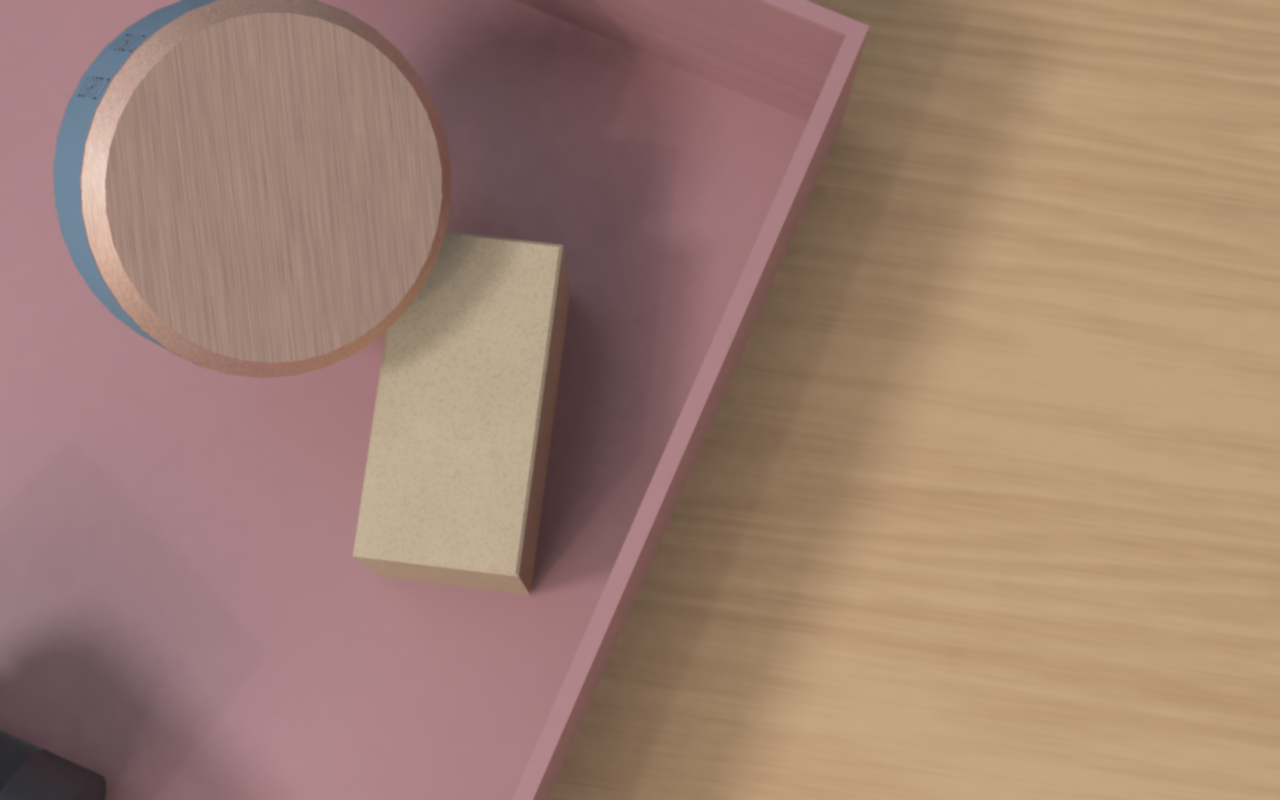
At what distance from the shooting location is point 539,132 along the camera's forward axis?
578 mm

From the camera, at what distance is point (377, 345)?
568 millimetres

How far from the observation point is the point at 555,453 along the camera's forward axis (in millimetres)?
563

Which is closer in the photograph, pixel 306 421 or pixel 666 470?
pixel 666 470

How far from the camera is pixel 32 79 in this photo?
0.582 meters

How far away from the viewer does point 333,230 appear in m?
0.483

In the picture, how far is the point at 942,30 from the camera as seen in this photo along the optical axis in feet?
1.922

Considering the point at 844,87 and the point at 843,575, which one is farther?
the point at 843,575

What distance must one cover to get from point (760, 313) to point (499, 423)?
0.093 m

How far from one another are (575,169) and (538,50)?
1.37 inches

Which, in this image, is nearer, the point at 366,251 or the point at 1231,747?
the point at 366,251

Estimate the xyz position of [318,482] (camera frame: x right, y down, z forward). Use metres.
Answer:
(-0.084, 0.021, 0.562)

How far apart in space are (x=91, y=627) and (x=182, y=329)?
4.73 inches

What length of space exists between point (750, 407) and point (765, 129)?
7.5cm

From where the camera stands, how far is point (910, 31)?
586 mm

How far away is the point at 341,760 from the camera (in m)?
0.549

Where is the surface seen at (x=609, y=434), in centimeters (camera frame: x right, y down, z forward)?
(-0.8, 0.9, 56.4)
